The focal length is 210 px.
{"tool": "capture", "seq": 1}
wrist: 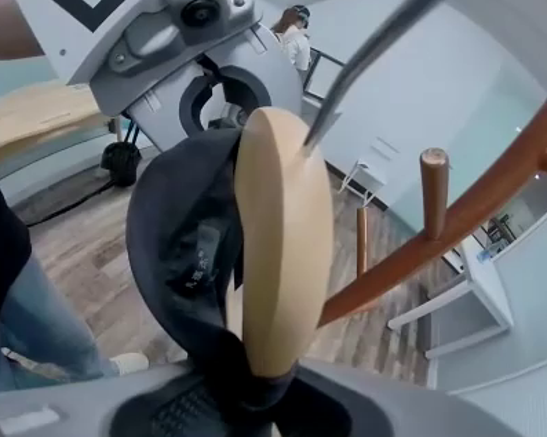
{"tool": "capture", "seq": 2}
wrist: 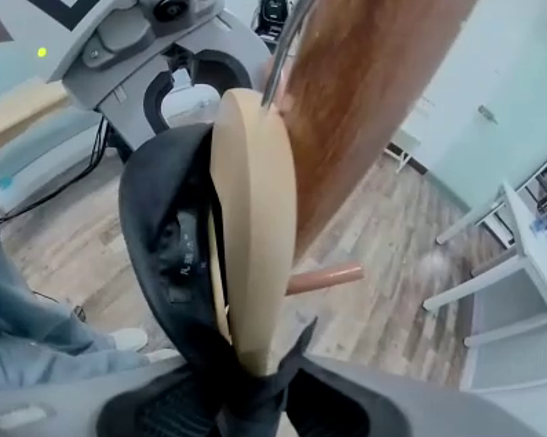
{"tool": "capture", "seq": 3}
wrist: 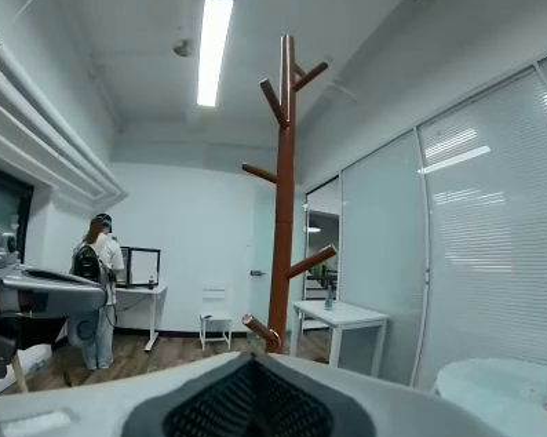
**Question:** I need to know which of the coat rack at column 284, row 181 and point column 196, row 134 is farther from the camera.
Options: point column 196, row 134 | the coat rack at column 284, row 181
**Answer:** point column 196, row 134

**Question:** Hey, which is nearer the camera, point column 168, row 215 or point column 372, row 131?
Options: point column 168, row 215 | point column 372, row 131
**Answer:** point column 372, row 131

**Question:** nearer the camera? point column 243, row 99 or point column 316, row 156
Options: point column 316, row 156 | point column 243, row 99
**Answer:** point column 243, row 99

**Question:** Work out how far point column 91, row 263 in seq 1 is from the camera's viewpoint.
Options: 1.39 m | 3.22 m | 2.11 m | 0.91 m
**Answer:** 0.91 m

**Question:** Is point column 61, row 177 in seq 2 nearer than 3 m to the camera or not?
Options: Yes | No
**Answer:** Yes

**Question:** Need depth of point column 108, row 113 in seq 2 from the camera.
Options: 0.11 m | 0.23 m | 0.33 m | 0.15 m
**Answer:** 0.11 m

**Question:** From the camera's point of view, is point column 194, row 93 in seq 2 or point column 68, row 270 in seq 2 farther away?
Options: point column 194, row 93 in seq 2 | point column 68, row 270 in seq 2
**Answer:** point column 194, row 93 in seq 2

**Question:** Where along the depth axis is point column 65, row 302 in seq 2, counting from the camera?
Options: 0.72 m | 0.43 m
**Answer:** 0.72 m

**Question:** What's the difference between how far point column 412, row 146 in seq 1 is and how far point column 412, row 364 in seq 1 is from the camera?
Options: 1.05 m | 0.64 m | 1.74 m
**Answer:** 1.05 m

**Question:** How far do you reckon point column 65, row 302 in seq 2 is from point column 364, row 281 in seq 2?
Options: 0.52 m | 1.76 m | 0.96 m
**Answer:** 1.76 m

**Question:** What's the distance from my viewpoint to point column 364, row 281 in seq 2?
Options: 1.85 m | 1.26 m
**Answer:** 1.26 m

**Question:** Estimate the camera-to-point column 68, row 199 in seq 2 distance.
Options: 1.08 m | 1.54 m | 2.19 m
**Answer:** 1.08 m

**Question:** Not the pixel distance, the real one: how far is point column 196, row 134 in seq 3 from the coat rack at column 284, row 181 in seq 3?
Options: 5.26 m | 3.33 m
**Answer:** 3.33 m

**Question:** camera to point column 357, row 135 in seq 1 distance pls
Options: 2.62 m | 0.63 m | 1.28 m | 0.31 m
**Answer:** 2.62 m

